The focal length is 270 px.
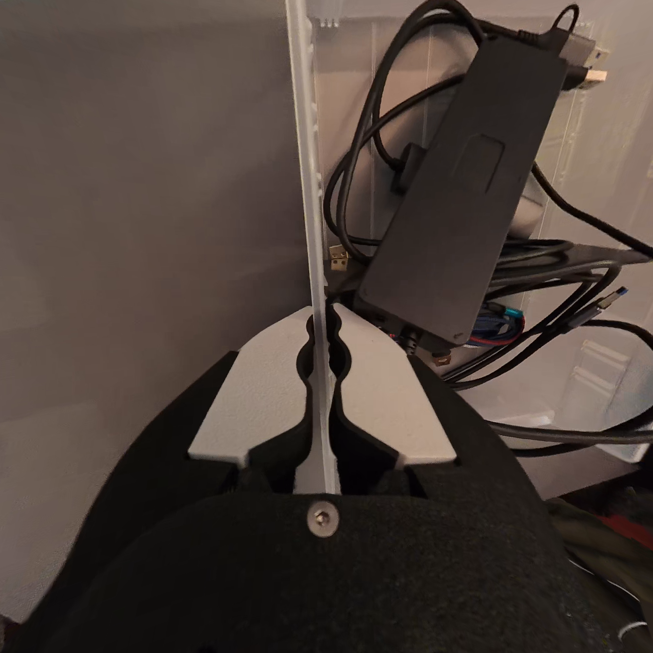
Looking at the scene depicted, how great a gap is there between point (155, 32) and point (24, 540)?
44.8cm

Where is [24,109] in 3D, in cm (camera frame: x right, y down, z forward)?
(-16.4, -11.8, 14.9)

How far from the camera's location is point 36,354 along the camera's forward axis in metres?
0.202

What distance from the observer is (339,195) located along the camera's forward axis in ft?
0.489

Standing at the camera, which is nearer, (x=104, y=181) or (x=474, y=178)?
(x=474, y=178)

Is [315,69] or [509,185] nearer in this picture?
[509,185]

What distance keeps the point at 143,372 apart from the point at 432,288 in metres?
0.225

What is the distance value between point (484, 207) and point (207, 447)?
0.140 m

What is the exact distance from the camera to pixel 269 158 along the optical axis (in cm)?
17.5

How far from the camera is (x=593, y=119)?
0.191 metres

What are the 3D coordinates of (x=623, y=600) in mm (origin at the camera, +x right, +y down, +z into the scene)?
(377, 346, 347)

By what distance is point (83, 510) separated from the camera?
0.271m

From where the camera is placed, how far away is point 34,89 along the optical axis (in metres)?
0.147

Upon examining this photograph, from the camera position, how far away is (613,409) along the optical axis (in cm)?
28.7

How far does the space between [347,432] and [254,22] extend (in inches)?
8.33

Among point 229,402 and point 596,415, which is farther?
point 596,415

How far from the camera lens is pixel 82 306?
193mm
